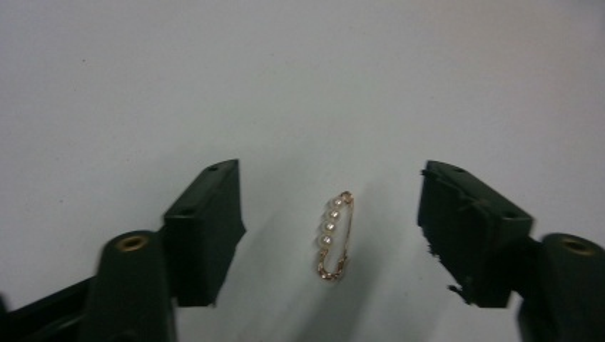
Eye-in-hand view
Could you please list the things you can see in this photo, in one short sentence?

A gold safety pin with pearly beads lies on a pale surface between two black gripper fingers.

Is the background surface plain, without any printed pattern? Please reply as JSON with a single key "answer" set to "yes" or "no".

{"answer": "yes"}

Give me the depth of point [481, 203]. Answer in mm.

72

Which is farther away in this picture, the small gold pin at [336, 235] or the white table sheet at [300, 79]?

white table sheet

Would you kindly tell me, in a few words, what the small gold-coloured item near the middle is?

A safety pin with beads

